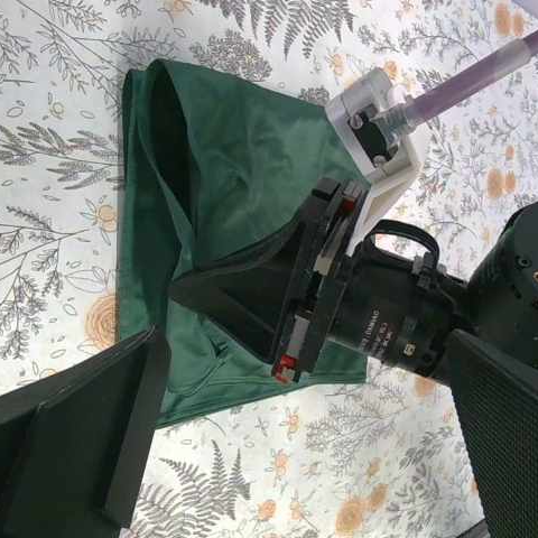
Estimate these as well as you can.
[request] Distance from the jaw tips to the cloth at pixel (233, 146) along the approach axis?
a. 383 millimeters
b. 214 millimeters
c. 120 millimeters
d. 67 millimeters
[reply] b
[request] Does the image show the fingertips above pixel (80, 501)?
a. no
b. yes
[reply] b
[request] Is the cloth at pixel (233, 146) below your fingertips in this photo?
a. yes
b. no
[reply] b
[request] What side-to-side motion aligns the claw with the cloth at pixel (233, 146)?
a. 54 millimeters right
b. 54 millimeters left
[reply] b
